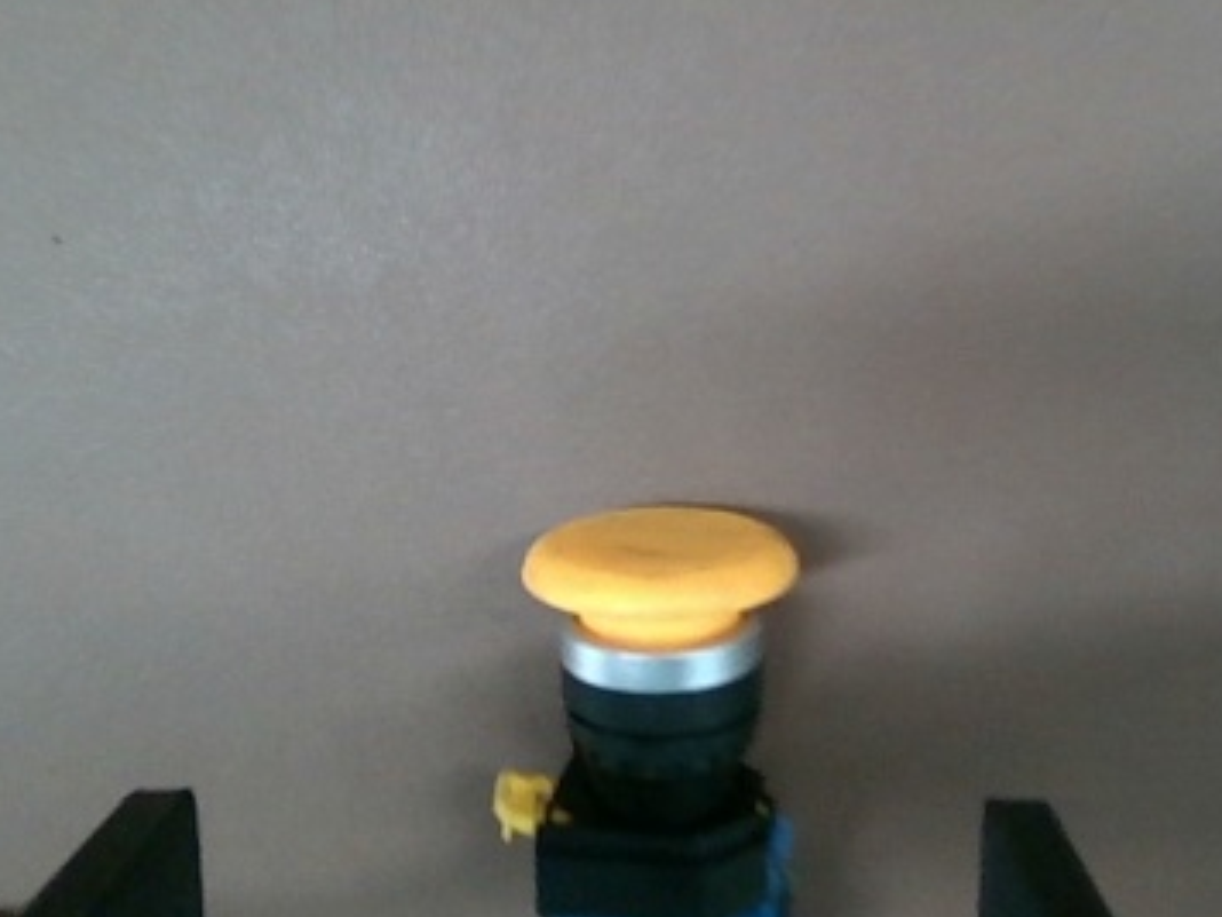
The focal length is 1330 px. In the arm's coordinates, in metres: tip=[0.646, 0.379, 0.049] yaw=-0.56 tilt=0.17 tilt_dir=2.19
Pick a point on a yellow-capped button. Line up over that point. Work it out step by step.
Yellow-capped button: pixel (657, 578)
Going straight down, the gripper lands at: (639, 759)
Offset right in the image ≈ 0.003 m
Offset up in the image ≈ 0.025 m
Image right, in the arm's axes = (cos(yaw), sin(yaw)) = (cos(-0.56), sin(-0.56)) = (0.847, -0.531)
Image up, in the arm's axes = (-sin(yaw), cos(yaw)) = (0.531, 0.847)
Move = offset right × image right + offset up × image up = 0.003 × (0.847, -0.531) + 0.025 × (0.531, 0.847) = (0.016, 0.020) m
New position = tip + move = (0.646, 0.379) + (0.016, 0.020) = (0.662, 0.399) m
Length of the move = √(0.016² + 0.020²) = 0.026 m
Already lined up (within 0.02 m)? 0.026 ≥ 0.02, so no
